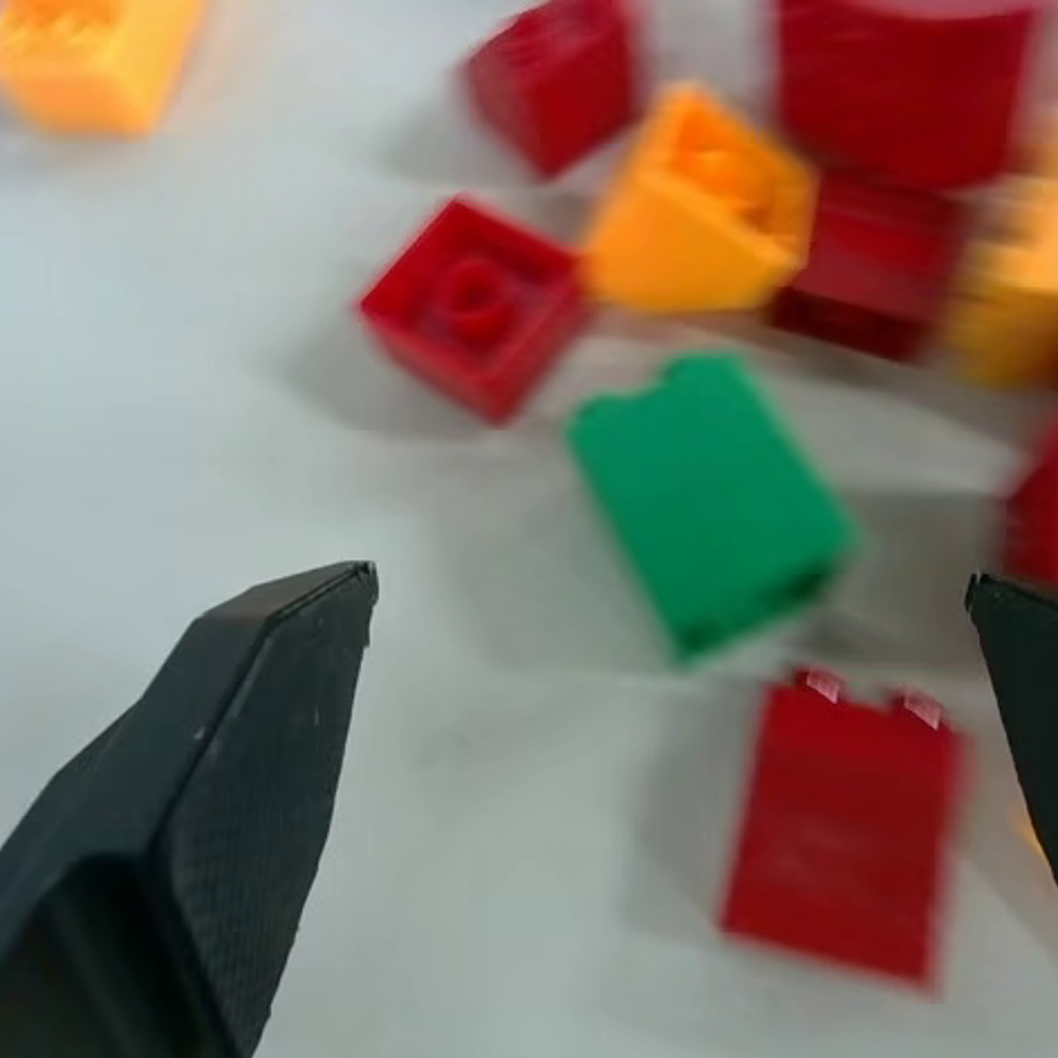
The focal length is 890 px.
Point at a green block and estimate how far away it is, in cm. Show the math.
Location: (734, 536)
Opposite edges: (621, 543), (799, 449)
Size in the image = √((799 − 621)² + (543 − 449)²) = 201 px
Physical size ≈ 3.3 cm
Depth = focal length × physical size ÷ size in the image = 890 × 3.3 ÷ 201 = 14.6 cm
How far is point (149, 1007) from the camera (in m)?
0.062
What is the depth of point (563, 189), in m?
0.192
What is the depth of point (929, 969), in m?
0.118
